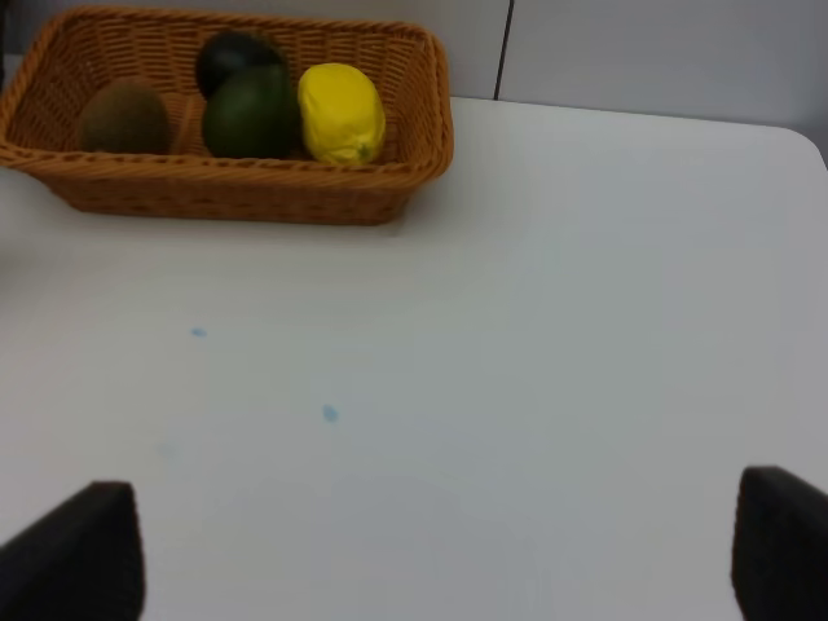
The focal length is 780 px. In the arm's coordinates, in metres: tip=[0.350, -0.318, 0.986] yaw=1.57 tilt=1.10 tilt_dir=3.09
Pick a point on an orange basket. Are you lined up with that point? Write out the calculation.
Orange basket: at (221, 194)
Where the gripper would land if lowered vertically: below the picture
Error right in the picture ≈ -0.108 m
Error up in the picture ≈ 0.347 m
Picture right, in the arm's axes = (cos(yaw), sin(yaw)) = (cos(1.57), sin(1.57)) = (0.001, 1.000)
Picture up, in the arm's axes = (-sin(yaw), cos(yaw)) = (-1.000, 0.001)
Move = error right × picture right + error up × picture up = -0.108 × (0.001, 1.000) + 0.347 × (-1.000, 0.001) = (-0.347, -0.108) m
New position = tip + move = (0.350, -0.318) + (-0.347, -0.108) = (0.003, -0.426) m
Distance to move = √((-0.347)² + (-0.108)²) = 0.363 m
Lined up (within 0.02 m)? 0.363 ≥ 0.02, so no
